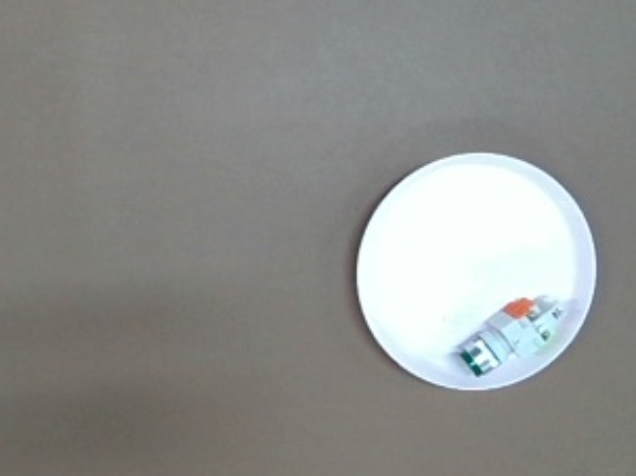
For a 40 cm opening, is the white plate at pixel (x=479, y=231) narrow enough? yes
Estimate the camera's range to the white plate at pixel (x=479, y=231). 63.3 cm
